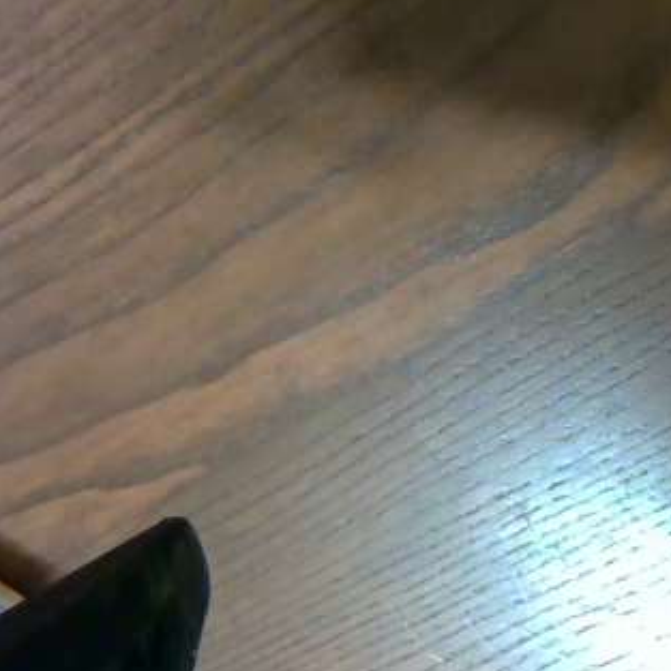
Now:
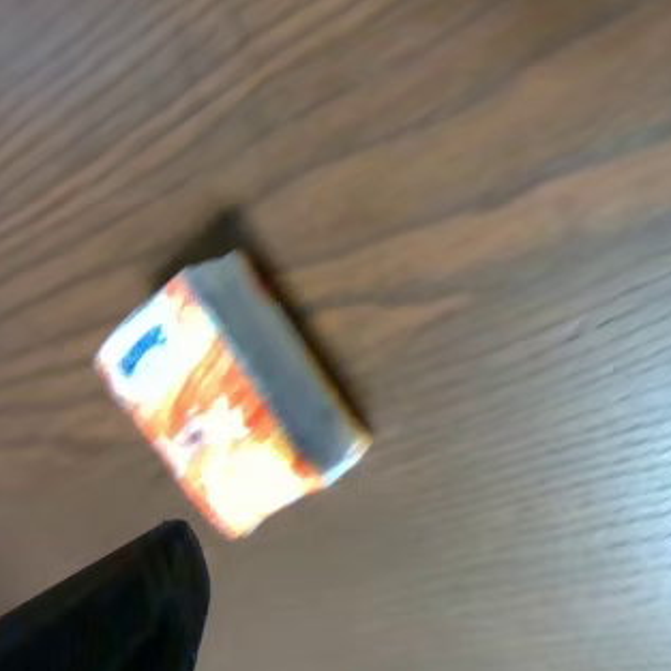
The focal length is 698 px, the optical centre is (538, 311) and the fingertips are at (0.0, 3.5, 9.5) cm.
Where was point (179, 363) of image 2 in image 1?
out of view
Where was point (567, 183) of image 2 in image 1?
[279, 350]
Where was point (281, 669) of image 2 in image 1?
out of view
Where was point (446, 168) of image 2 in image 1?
[160, 346]
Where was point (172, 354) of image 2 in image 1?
out of view
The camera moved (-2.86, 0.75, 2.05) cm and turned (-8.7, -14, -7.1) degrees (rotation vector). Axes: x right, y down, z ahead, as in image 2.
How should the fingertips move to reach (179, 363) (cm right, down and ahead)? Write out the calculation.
Match in image 1: out of view, so can't triangulate
Depth ≈ 19.7 cm
Right of the camera = (x - centre x) × depth / focal length = (179 - 538) × 19.7 / 698 = -10.1 cm
Down from the camera = (y - centre y) × depth / focal length = (363 - 311) × 19.7 / 698 = 1.5 cm
Offset = (right, down, depth) - fingertips = (-10.1, 1.5, 19.7) - (0.0, 3.5, 9.5) = (-10.1, -2.0, 10.2) cm
Between the fingers? no
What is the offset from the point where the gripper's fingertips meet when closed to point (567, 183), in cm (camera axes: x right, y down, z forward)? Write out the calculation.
Match in image 1: (279, 350)
Lens distortion: small
Corrected for the turn = (279, 350) rotated by (8.7, 14, 7.1) degrees = (463, 224)
Shift in x = 463 - 567 = -104 px
Pixels from centre = 463 - 538 = -75 px
Depth = (focal length × move right - pixels from centre × move ahead) / shift = (698 × (-2.86) - (-75) × 2.05) / (-104) = (-1996.28 - (-153.75)) / (-104) = -1842.53 / (-104) = 17.7 cm
Right of the camera = (x - centre x) × depth / focal length = (567 - 538) × 17.7 / 698 = 0.7 cm
Down from the camera = (y - centre y) × depth / focal length = (183 - 311) × 17.7 / 698 = -3.2 cm
Offset = (right, down, depth) - fingertips = (0.7, -3.2, 17.7) - (0.0, 3.5, 9.5) = (0.7, -6.7, 8.2) cm
Between the fingers? no
